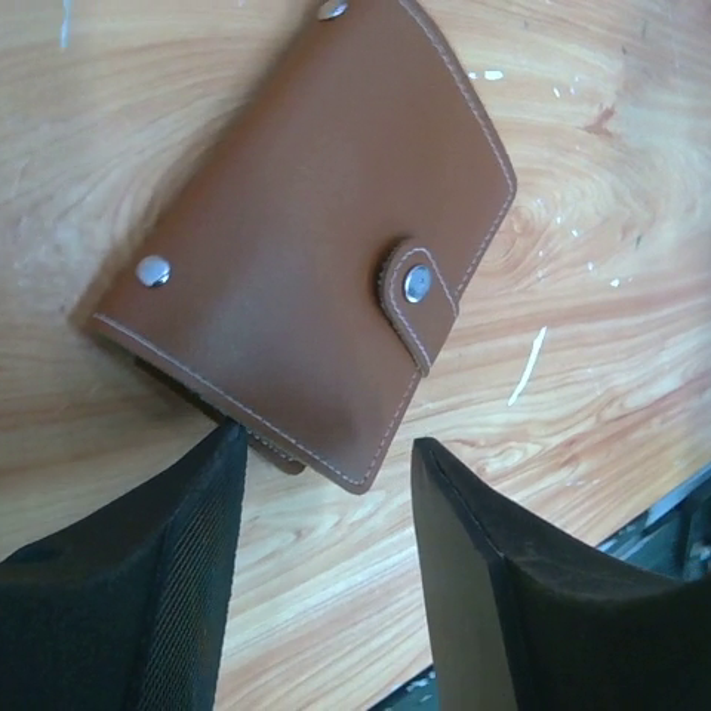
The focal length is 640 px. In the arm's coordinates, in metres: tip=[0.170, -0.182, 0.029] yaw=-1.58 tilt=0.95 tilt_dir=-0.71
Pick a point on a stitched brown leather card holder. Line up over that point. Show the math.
Stitched brown leather card holder: pixel (282, 299)
Where the gripper would land: (317, 436)
Gap right in the picture ≈ -0.009 m
Gap up in the picture ≈ 0.033 m
Picture right, in the arm's axes = (cos(yaw), sin(yaw)) = (cos(-1.58), sin(-1.58)) = (-0.009, -1.000)
Picture up, in the arm's axes = (-sin(yaw), cos(yaw)) = (1.000, -0.009)
Move = gap right * picture right + gap up * picture up = -0.009 * (-0.009, -1.000) + 0.033 * (1.000, -0.009) = (0.033, 0.009) m
Goal = tip + move = (0.170, -0.182) + (0.033, 0.009) = (0.203, -0.173) m
Distance to move = sqrt(0.033^2 + 0.009^2) = 0.034 m
Lined up before the move (within 0.02 m)? 0.034 >= 0.02, so no
